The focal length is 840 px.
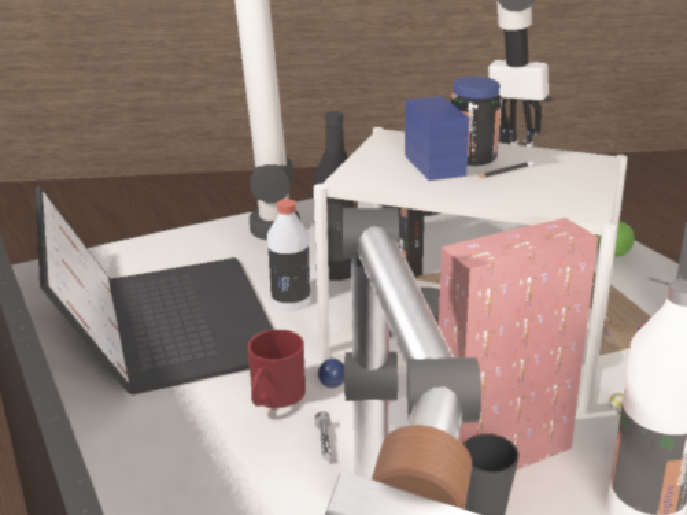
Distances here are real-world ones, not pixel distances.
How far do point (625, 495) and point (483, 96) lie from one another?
556mm

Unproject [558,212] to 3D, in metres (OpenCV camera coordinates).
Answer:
(0.280, -0.058, 1.070)

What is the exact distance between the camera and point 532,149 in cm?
127.3

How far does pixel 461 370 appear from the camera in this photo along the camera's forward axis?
0.678 m

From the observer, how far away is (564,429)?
107.5cm

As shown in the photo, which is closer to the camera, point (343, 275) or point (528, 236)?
point (528, 236)

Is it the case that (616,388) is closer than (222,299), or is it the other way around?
(616,388)

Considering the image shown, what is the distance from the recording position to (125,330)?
4.437 feet

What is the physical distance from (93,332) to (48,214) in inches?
9.81

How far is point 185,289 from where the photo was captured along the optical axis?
1460 mm

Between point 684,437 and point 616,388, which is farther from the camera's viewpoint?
point 616,388

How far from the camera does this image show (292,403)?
119.5 cm

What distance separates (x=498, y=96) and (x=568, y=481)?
532 millimetres

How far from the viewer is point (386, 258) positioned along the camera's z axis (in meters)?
0.806

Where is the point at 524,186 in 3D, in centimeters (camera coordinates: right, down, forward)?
(25.2, -9.8, 114.6)

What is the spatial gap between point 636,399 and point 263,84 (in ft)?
2.967

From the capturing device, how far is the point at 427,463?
0.592 metres
